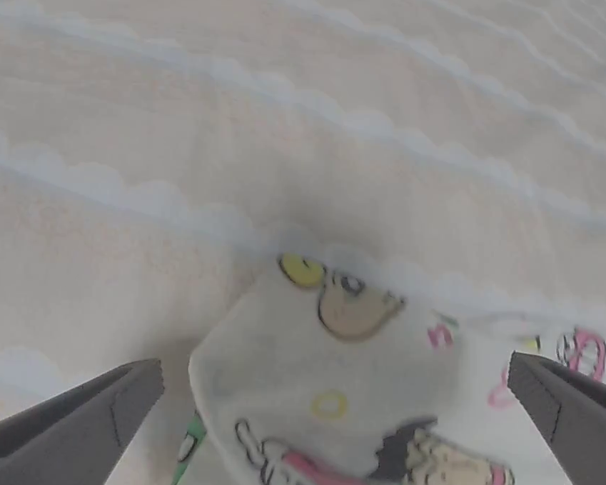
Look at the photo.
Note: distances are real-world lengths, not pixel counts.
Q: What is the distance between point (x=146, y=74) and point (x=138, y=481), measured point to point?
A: Approximately 172 mm.
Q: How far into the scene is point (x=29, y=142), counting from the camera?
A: About 138 mm from the camera.
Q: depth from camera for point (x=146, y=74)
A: Maybe 161 mm.
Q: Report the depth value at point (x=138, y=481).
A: It's 120 mm away.
